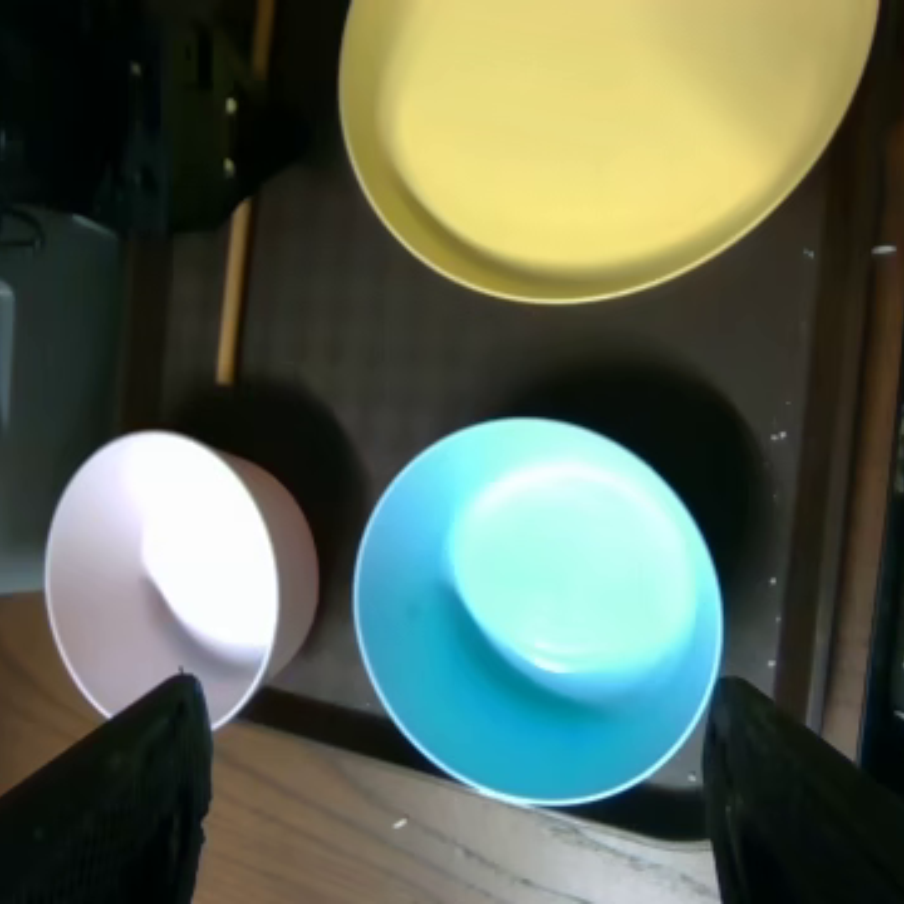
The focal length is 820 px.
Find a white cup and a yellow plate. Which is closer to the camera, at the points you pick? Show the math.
White cup: pixel (184, 568), depth ≈ 36.2 cm
Yellow plate: pixel (586, 136), depth ≈ 28.9 cm
Depths: 28.9 < 36.2
Closer: yellow plate
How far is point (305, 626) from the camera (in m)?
0.323
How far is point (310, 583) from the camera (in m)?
0.322
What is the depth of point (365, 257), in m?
0.330
